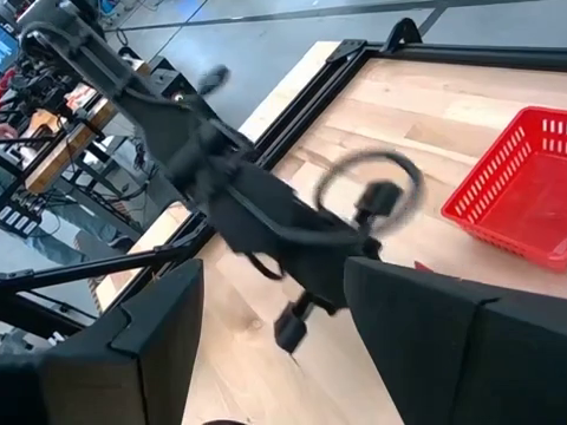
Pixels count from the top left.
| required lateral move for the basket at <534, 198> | right |
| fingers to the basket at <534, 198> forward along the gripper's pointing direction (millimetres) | 280 |
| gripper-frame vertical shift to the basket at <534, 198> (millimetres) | down: 72 |
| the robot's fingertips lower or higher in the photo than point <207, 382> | higher |
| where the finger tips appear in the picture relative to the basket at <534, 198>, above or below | below |
